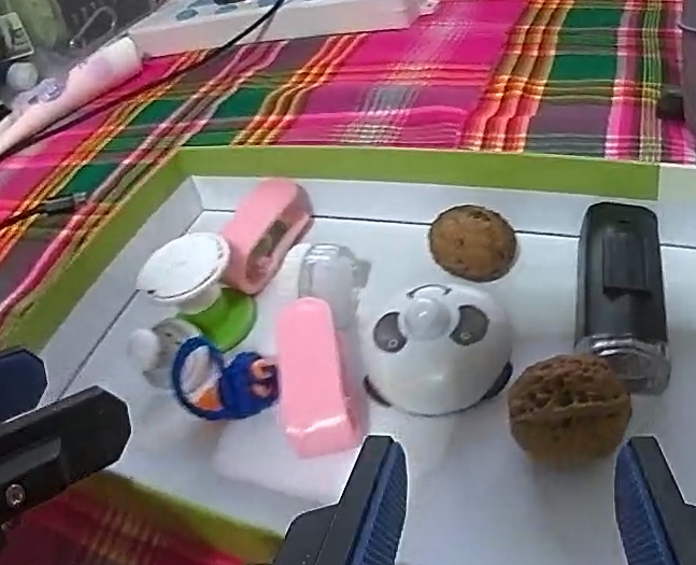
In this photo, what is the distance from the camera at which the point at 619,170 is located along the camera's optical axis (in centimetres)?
20.2

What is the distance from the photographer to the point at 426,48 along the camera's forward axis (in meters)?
0.387

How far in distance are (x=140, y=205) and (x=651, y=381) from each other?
0.209m

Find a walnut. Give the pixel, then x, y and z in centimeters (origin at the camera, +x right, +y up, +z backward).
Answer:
(569, 407), at (5.3, -3.0, -15.1)

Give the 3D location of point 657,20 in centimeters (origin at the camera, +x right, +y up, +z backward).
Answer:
(18.8, 16.9, -36.1)

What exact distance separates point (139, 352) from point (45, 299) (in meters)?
0.049

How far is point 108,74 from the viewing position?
47.3cm

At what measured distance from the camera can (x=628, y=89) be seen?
0.989 ft

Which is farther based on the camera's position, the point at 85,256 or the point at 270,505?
the point at 85,256

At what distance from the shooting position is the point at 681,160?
24.3cm

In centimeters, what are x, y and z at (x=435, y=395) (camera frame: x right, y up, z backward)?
(2.4, -3.2, -18.5)

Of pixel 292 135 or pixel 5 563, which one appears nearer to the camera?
pixel 5 563

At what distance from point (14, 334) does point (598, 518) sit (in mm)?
200

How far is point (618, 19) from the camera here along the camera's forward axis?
370 millimetres

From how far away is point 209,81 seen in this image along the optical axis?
44.0 cm

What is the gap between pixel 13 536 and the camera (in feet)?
0.652

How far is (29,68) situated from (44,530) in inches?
20.49

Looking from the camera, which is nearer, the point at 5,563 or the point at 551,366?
the point at 551,366
